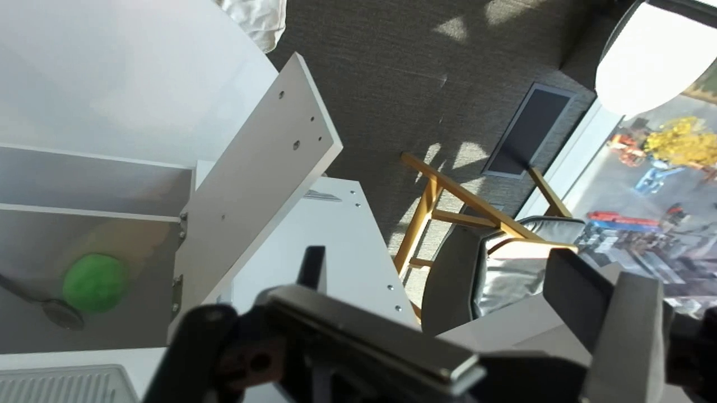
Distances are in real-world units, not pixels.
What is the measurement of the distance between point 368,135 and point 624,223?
1.640 metres

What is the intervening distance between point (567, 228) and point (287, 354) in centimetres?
158.7

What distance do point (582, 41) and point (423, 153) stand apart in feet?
2.287

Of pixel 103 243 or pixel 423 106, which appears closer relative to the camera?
pixel 103 243

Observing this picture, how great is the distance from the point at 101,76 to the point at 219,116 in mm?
150

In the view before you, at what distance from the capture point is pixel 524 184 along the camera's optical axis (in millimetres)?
1959

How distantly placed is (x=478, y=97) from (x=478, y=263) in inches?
25.10

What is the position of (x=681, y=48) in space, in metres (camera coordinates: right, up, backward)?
(1.055, 0.510, -1.352)

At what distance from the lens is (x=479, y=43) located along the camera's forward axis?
1.433 meters

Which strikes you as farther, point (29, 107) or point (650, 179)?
point (650, 179)

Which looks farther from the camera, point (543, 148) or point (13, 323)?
point (543, 148)

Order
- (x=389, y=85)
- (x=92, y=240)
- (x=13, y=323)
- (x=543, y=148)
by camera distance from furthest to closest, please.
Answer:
(x=543, y=148) → (x=389, y=85) → (x=13, y=323) → (x=92, y=240)

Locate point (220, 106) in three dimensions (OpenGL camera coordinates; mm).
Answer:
(-203, 140, -594)

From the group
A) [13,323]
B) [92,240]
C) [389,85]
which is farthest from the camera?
[389,85]

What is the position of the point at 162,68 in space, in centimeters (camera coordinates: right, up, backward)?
(-26.3, 17.8, -54.3)

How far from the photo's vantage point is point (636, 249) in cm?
246.0

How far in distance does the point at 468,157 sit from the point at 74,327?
1527mm

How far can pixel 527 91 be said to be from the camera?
161.1 centimetres

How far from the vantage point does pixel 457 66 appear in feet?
4.832

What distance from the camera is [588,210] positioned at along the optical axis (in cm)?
216.4

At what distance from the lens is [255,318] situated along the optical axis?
0.107m

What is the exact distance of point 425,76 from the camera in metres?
1.470

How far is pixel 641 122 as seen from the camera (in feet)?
6.017
